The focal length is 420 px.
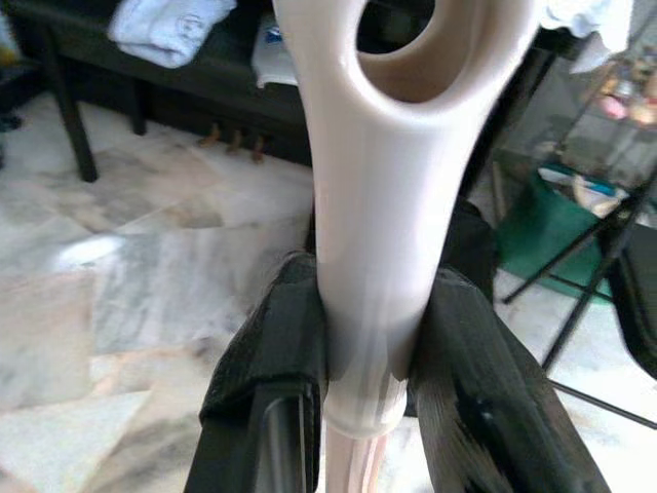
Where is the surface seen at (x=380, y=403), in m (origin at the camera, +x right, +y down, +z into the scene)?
(0.011, 0.035, 0.092)

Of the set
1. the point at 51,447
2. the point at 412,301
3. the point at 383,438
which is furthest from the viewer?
the point at 51,447

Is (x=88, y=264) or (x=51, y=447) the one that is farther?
(x=88, y=264)

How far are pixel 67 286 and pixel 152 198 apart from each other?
30.7cm

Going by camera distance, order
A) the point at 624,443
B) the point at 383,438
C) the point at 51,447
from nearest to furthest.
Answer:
the point at 383,438 < the point at 51,447 < the point at 624,443

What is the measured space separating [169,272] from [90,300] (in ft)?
0.548

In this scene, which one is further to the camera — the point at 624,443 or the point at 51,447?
the point at 624,443

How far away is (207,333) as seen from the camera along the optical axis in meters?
0.879

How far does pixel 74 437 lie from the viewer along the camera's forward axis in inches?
28.21

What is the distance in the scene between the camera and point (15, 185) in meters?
1.026

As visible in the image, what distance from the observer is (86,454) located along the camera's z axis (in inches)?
27.73

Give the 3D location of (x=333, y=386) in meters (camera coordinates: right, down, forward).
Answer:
(0.000, 0.031, 0.091)

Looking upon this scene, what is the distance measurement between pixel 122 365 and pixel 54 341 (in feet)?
0.465

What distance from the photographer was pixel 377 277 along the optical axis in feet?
0.222

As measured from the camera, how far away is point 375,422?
98 mm

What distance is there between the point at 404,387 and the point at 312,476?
0.112 ft

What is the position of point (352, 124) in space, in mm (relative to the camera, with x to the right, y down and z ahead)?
(3, -16, 56)

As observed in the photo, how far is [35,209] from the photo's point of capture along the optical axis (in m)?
0.992

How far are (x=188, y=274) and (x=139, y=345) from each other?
191 mm

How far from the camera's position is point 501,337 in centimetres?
6.6

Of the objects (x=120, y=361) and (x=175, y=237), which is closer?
(x=120, y=361)

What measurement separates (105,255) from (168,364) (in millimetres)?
315

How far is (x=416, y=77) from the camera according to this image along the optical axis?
63 millimetres
